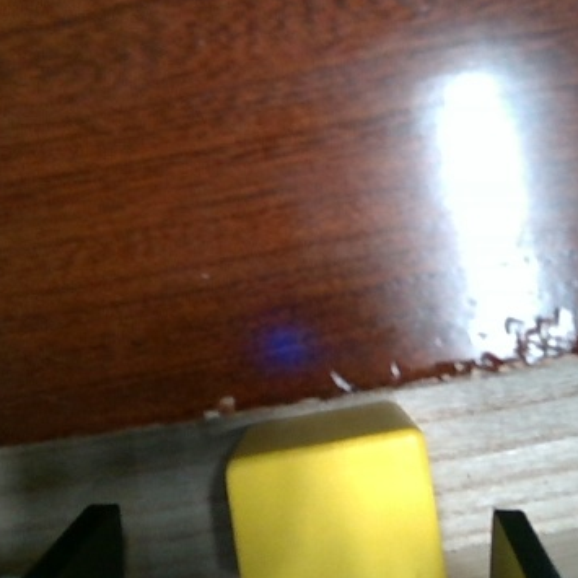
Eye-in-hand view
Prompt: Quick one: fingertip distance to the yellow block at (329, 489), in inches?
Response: 0.8

